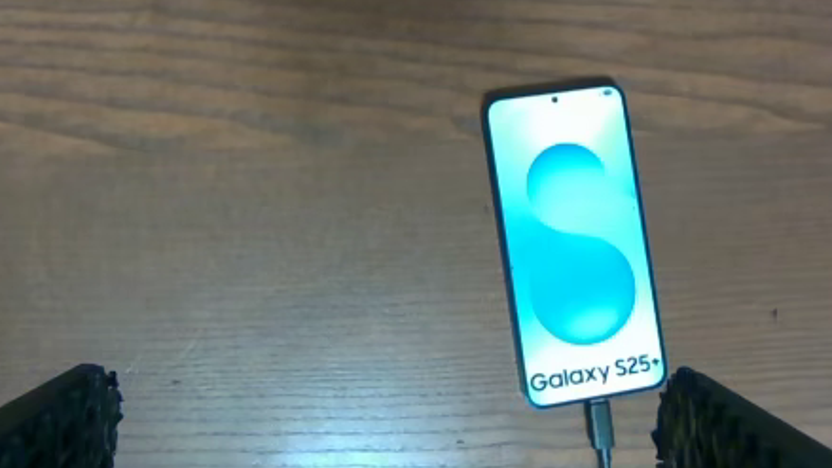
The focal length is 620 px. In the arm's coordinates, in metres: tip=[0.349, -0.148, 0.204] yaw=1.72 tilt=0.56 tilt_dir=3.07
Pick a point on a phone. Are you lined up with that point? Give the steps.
Phone: pixel (554, 126)
Spot straight below the gripper: (333, 289)
Offset right in the picture ≈ 0.110 m
Offset up in the picture ≈ 0.084 m
Picture right, in the arm's axes = (cos(yaw), sin(yaw)) = (cos(1.72), sin(1.72)) = (-0.149, 0.989)
Picture up, in the arm's axes = (-sin(yaw), cos(yaw)) = (-0.989, -0.149)
Move = offset right · picture right + offset up · picture up = 0.110 · (-0.149, 0.989) + 0.084 · (-0.989, -0.149) = (-0.099, 0.096) m
Goal = tip + move = (0.349, -0.148) + (-0.099, 0.096) = (0.250, -0.052) m
Length of the move = √((-0.099)² + 0.096²) = 0.138 m
Lined up (within 0.02 m)? 0.138 ≥ 0.02, so no
